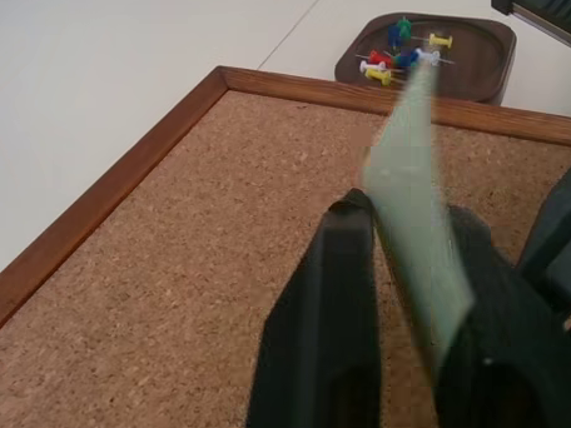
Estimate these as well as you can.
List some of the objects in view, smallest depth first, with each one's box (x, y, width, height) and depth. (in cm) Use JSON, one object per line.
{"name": "colorful push pin", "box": [364, 69, 29, 17], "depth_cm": 25.1}
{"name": "colorful push pin", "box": [393, 50, 25, 20], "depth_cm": 26.2}
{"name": "colorful push pin", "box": [356, 50, 36, 16], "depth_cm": 26.7}
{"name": "brown tray", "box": [334, 13, 182, 92], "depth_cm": 26.7}
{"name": "colorful push pin", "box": [388, 25, 14, 25], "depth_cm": 28.1}
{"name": "colorful push pin", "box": [397, 16, 15, 25], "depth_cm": 29.0}

